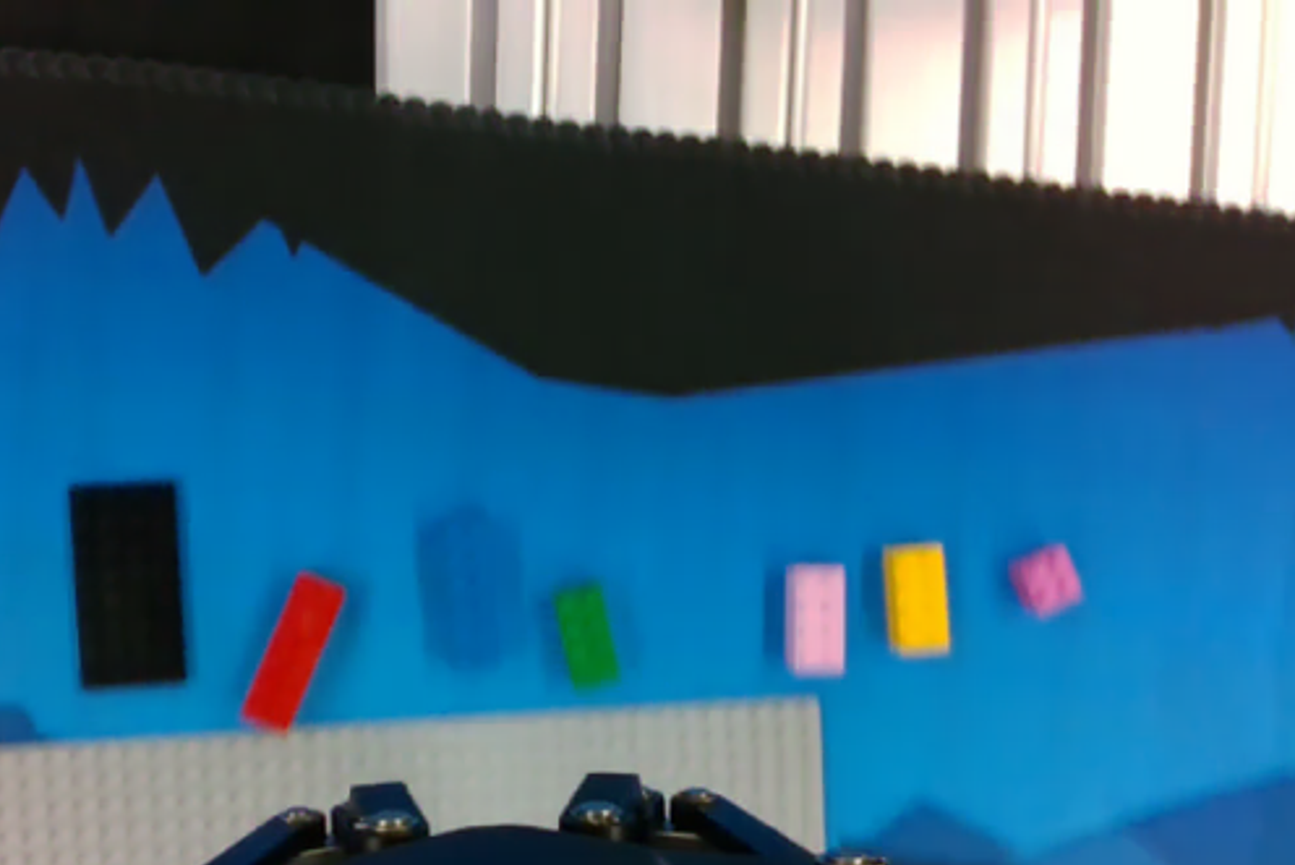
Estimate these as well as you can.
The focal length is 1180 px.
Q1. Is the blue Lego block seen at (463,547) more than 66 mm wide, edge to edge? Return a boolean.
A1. False

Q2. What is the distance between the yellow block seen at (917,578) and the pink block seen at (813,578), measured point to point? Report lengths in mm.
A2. ~35 mm

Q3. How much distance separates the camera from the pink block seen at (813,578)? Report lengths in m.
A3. ~0.381 m

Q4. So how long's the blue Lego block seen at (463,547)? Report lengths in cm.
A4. ~5.2 cm

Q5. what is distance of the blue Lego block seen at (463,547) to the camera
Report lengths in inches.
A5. ~15.0 in

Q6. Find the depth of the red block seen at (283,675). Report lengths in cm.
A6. ~37.0 cm

